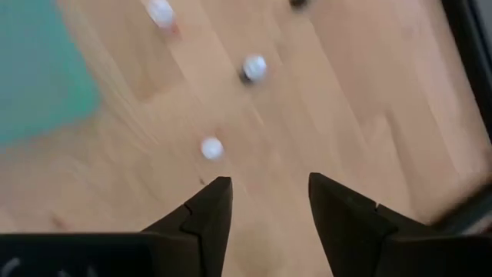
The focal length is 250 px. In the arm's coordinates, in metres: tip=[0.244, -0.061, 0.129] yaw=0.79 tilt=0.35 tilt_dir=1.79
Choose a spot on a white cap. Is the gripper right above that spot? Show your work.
White cap: pixel (212, 148)
Spot straight below the gripper: (231, 150)
Gap right in the image ≈ -0.018 m
Gap up in the image ≈ 0.001 m
Image right, in the arm's axes = (cos(yaw), sin(yaw)) = (cos(0.79), sin(0.79)) = (0.704, 0.710)
Image up, in the arm's axes = (-sin(yaw), cos(yaw)) = (-0.710, 0.704)
Move = gap right × image right + gap up × image up = -0.018 × (0.704, 0.710) + 0.001 × (-0.710, 0.704) = (-0.013, -0.012) m
Goal = tip + move = (0.244, -0.061) + (-0.013, -0.012) = (0.231, -0.073) m
Length of the move = √((-0.013)² + (-0.012)²) = 0.018 m
Lined up (within 0.02 m)? 0.018 < 0.02, so yes
